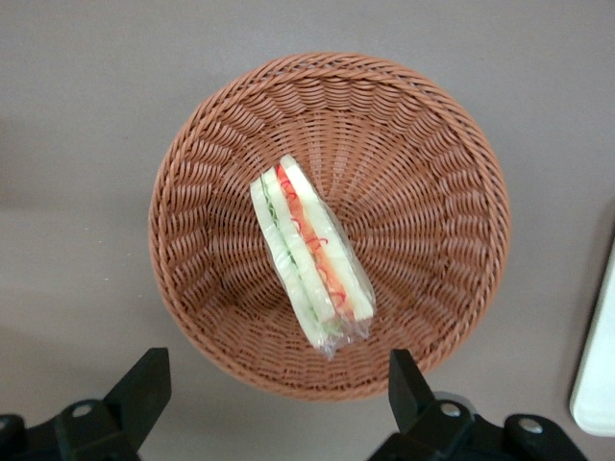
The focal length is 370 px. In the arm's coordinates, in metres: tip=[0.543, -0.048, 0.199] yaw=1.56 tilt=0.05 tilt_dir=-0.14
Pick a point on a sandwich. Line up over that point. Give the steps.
Sandwich: pixel (309, 248)
Going straight down, the gripper lands at: (292, 282)
Error right in the picture ≈ 0.013 m
Error up in the picture ≈ 0.021 m
Picture right, in the arm's axes = (cos(yaw), sin(yaw)) = (cos(1.56), sin(1.56)) = (0.011, 1.000)
Picture up, in the arm's axes = (-sin(yaw), cos(yaw)) = (-1.000, 0.011)
Move = error right × picture right + error up × picture up = 0.013 × (0.011, 1.000) + 0.021 × (-1.000, 0.011) = (-0.021, 0.013) m
Goal = tip + move = (0.543, -0.048) + (-0.021, 0.013) = (0.522, -0.035) m
Length of the move = √((-0.021)² + 0.013²) = 0.025 m
Lined up before moving (within 0.02 m)? 0.025 ≥ 0.02, so no
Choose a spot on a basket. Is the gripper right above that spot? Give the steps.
Basket: pixel (432, 182)
Going straight down, the gripper lands at: (292, 282)
Error right in the picture ≈ 0.123 m
Error up in the picture ≈ 0.060 m
Picture right, in the arm's axes = (cos(yaw), sin(yaw)) = (cos(1.56), sin(1.56)) = (0.011, 1.000)
Picture up, in the arm's axes = (-sin(yaw), cos(yaw)) = (-1.000, 0.011)
Move = error right × picture right + error up × picture up = 0.123 × (0.011, 1.000) + 0.060 × (-1.000, 0.011) = (-0.059, 0.124) m
Goal = tip + move = (0.543, -0.048) + (-0.059, 0.124) = (0.484, 0.076) m
Length of the move = √((-0.059)² + 0.124²) = 0.137 m
Lined up (within 0.02 m)? 0.137 ≥ 0.02, so no
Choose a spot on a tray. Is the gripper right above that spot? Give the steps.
Tray: pixel (598, 375)
Going straight down, the gripper lands at: (292, 282)
Error right in the picture ≈ 0.313 m
Error up in the picture ≈ -0.145 m
Picture right, in the arm's axes = (cos(yaw), sin(yaw)) = (cos(1.56), sin(1.56)) = (0.011, 1.000)
Picture up, in the arm's axes = (-sin(yaw), cos(yaw)) = (-1.000, 0.011)
Move = error right × picture right + error up × picture up = 0.313 × (0.011, 1.000) + (-0.145) × (-1.000, 0.011) = (0.148, 0.311) m
Goal = tip + move = (0.543, -0.048) + (0.148, 0.311) = (0.691, 0.263) m
Length of the move = √(0.148² + 0.311²) = 0.344 m
Lined up (within 0.02 m)? 0.344 ≥ 0.02, so no
